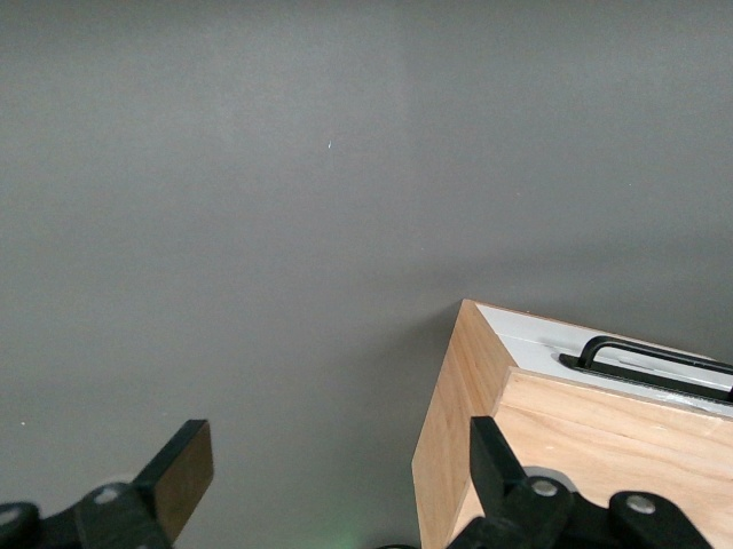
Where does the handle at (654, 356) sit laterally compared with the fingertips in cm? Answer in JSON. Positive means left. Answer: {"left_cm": -28.2}
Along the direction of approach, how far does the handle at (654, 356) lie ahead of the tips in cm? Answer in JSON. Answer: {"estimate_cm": 25.5}
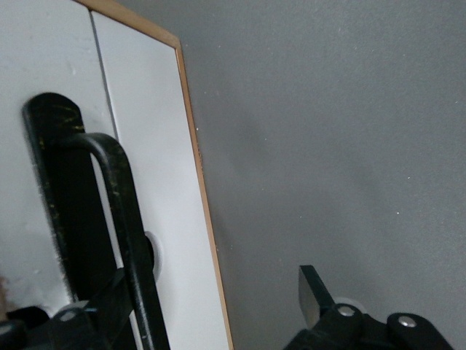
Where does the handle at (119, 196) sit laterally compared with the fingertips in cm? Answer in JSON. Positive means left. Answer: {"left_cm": 4.1}
